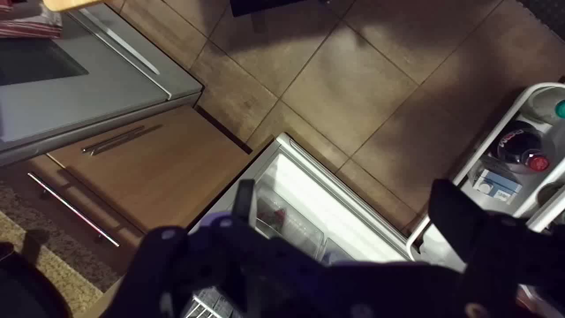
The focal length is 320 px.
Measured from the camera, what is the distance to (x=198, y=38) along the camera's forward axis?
1.20m

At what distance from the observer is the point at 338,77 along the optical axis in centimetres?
113.8

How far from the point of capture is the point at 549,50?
979 mm

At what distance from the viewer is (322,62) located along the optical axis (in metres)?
1.13

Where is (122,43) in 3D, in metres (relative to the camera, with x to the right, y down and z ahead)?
(-0.536, -0.386, 1.073)

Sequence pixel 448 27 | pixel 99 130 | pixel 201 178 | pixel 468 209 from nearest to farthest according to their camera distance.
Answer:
pixel 468 209 → pixel 99 130 → pixel 201 178 → pixel 448 27

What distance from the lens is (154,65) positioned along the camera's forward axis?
111.1 cm

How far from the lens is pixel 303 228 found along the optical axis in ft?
3.97

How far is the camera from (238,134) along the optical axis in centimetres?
129.5

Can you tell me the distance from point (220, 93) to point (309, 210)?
560 millimetres

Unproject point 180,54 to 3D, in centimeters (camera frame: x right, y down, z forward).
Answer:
(-39.6, -40.4, 123.5)

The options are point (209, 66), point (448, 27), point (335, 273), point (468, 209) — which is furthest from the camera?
point (209, 66)

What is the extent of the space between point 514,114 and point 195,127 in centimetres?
92.0

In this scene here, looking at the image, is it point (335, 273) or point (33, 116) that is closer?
point (335, 273)

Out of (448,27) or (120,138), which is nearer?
(120,138)

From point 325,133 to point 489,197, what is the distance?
1.840ft

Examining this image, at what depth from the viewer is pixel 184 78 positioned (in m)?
1.19

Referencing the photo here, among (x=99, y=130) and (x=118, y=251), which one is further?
(x=99, y=130)

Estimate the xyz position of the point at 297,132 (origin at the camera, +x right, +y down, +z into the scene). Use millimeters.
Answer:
(52, -106, 1236)

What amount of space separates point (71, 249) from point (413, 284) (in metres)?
0.59

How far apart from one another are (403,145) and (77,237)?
39.78 inches

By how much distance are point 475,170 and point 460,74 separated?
0.37 m

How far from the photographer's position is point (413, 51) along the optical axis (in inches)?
41.67
